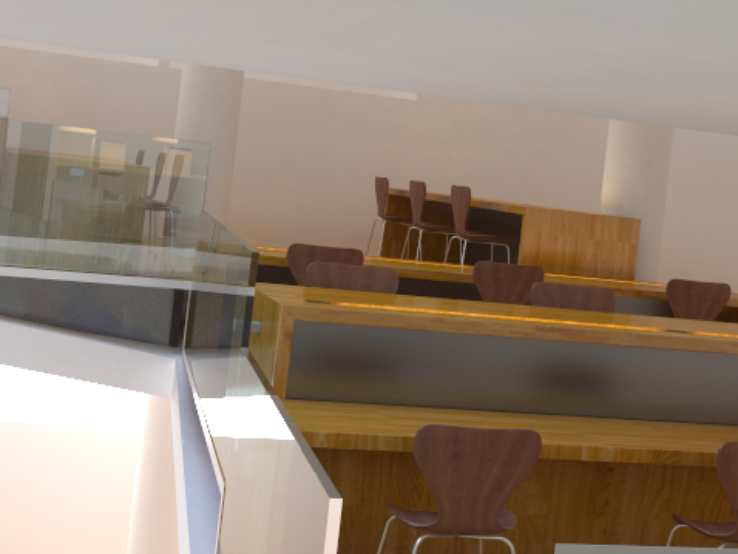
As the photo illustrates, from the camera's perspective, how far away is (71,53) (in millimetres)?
11160

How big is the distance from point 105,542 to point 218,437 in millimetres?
6747

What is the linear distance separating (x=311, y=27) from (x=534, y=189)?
413 inches

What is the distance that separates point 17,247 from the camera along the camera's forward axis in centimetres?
736

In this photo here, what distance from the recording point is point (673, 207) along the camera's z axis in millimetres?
11715

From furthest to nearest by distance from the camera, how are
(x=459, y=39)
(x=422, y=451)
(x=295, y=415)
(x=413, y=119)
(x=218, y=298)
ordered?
(x=413, y=119)
(x=218, y=298)
(x=295, y=415)
(x=422, y=451)
(x=459, y=39)

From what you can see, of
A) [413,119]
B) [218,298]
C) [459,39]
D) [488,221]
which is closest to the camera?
[459,39]

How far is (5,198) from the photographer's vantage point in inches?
288

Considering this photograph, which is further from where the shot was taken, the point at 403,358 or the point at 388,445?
the point at 403,358

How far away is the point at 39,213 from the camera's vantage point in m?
7.38

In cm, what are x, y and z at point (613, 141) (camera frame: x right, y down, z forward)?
(161, -89, 890)

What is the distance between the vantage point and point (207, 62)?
2.52 m

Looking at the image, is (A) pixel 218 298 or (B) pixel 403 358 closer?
(B) pixel 403 358

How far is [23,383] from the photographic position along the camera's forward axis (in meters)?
11.2

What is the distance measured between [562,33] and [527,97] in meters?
1.05

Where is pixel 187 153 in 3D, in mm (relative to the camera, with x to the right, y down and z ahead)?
(-1000, -685, 7595)

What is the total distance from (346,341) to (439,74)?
2.56 metres

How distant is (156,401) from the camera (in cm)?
954

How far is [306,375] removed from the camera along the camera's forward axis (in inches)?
183

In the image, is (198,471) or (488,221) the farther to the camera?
(488,221)

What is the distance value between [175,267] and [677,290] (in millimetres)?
2746

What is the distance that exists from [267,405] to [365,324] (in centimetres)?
102

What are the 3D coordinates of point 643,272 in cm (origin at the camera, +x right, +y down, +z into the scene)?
(178, -3, 885)
